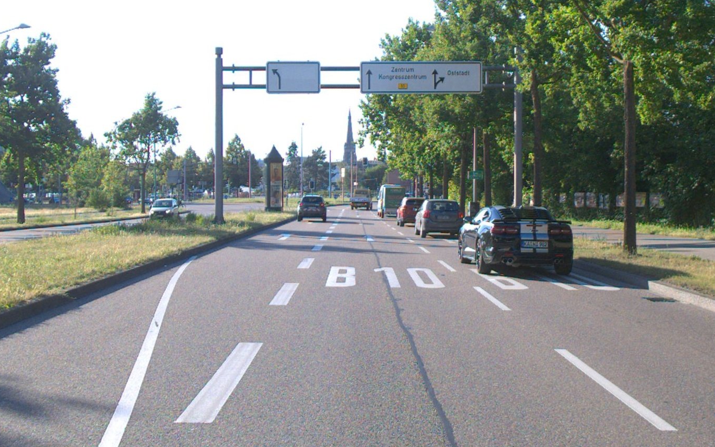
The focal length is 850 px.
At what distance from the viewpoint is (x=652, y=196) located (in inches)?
1670

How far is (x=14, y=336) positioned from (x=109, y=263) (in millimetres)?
6381

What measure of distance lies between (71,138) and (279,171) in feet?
72.9

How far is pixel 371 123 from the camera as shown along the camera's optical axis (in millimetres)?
58396

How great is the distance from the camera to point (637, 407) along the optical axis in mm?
6266

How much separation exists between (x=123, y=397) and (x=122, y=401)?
115 mm

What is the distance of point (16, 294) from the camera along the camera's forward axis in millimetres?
10482

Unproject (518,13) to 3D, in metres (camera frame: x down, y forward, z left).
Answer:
(-7.00, 29.31, -5.66)

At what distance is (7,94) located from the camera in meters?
40.9

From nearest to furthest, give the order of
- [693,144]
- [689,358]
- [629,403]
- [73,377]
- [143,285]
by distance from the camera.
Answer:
[629,403]
[73,377]
[689,358]
[143,285]
[693,144]

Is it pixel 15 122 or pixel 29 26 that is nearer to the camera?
pixel 29 26

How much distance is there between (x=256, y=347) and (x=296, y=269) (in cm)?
872

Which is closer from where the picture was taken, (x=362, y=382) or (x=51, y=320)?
(x=362, y=382)

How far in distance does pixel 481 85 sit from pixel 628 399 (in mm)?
29026

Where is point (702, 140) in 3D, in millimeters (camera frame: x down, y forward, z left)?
(-3026, 32169, -13238)

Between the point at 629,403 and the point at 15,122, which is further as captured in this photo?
the point at 15,122

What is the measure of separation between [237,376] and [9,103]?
156 ft

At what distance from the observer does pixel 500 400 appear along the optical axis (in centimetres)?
642

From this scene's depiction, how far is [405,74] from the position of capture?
1357 inches

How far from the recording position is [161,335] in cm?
912

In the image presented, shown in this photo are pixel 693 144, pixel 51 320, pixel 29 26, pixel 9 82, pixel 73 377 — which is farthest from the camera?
pixel 9 82

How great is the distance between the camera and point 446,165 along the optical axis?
59700 millimetres

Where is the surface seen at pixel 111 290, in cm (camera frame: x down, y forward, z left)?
(98, 1304, 376)
